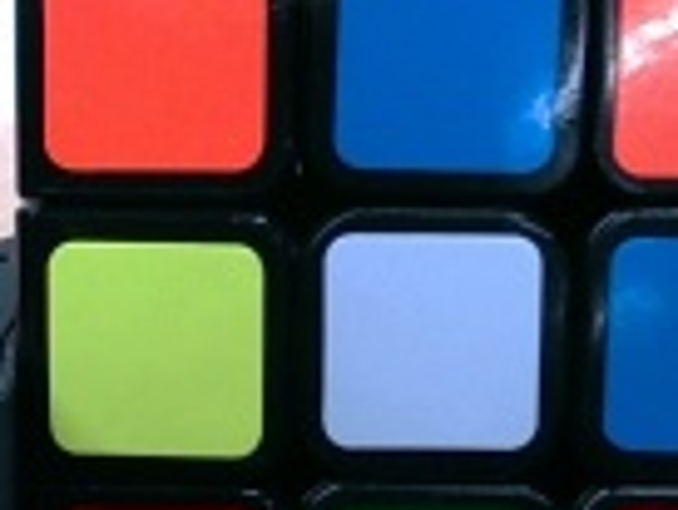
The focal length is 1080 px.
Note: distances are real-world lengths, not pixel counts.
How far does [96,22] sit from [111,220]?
1.4cm

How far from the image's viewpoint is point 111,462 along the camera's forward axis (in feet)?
0.260

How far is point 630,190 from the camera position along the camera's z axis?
0.080 metres

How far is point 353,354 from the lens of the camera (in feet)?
0.259

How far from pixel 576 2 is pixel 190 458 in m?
0.043

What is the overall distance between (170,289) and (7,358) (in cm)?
1.5

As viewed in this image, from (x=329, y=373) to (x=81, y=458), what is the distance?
2.0cm

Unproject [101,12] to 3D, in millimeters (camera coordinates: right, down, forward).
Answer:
(-17, -17, 77)

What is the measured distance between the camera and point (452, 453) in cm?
8.0

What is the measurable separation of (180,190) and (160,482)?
22 millimetres

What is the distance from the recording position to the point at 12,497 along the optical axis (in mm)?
78

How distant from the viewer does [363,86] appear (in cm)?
7.8

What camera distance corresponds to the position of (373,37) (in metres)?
0.078

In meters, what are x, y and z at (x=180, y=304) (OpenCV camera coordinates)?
(-0.012, 0.004, 0.078)

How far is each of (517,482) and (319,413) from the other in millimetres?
16

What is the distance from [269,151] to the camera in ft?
0.257

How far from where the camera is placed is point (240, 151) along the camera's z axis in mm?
78

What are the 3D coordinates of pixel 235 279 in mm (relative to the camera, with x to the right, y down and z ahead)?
(-8, 2, 78)
